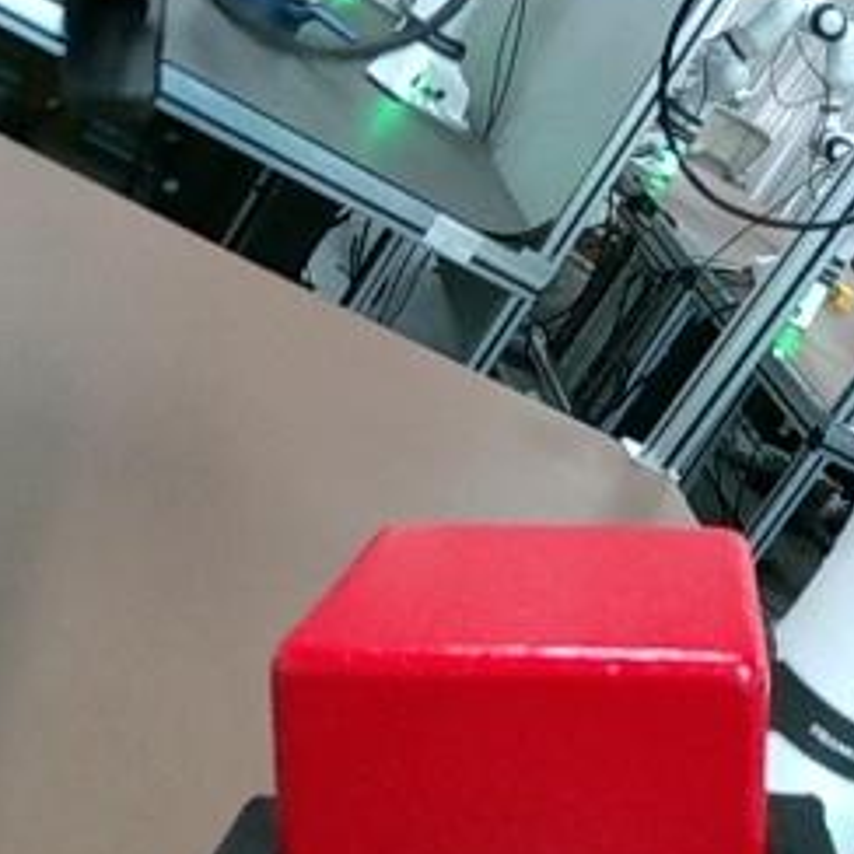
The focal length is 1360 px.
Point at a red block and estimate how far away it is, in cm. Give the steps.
Pixel: (519, 708)
Edges: (281, 813), (761, 813)
Apparent size = 761 − 281 = 480 px
True size ≈ 4.9 cm
Depth = focal length × true size / apparent size = 1360 × 4.9 / 480 = 13.9 cm
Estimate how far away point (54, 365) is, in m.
0.988
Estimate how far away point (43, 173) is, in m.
1.293
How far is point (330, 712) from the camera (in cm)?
13.5
